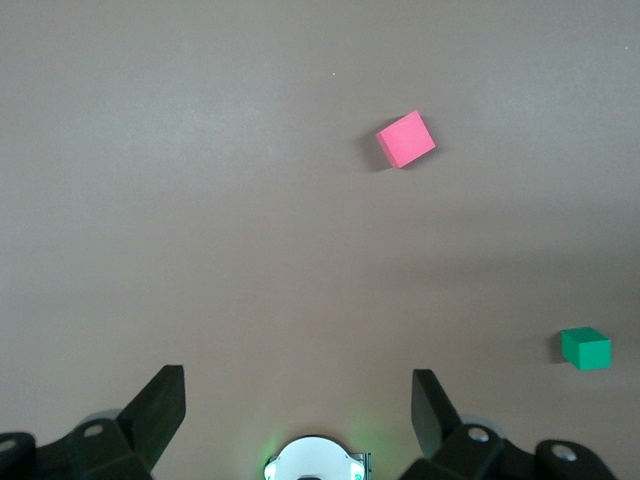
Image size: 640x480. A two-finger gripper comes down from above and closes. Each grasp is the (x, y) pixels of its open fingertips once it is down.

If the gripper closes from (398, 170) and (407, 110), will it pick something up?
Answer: Yes

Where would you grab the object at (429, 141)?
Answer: [[380, 155], [427, 125]]

